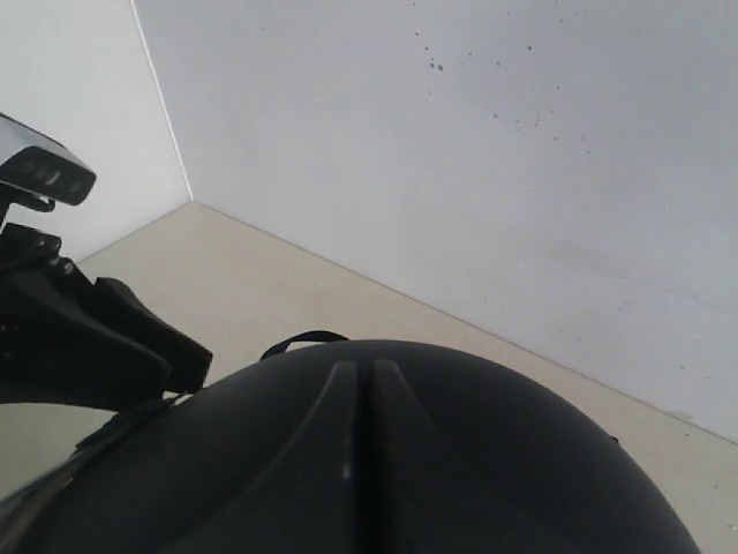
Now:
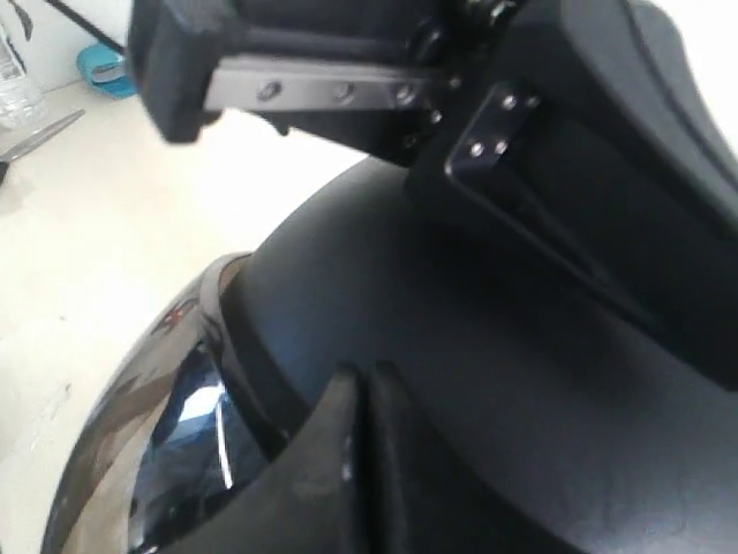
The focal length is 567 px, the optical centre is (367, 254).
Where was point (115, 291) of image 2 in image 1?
out of view
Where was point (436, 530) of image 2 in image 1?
on the gripper
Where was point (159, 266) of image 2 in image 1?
out of view
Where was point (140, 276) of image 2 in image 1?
out of view
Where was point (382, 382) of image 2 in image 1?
on the gripper
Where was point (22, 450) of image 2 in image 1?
out of view
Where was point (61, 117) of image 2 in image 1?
out of view
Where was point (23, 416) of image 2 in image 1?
out of view
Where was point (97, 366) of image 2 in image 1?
out of view
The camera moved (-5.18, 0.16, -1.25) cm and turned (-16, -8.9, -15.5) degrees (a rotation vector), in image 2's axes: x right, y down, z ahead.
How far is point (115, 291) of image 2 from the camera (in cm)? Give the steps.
Match in image 1: out of view, so can't triangulate
Depth ≈ 59.9 cm
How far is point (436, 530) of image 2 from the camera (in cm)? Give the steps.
Match in image 1: it moves with the camera, so can't triangulate
Depth ≈ 6.3 cm
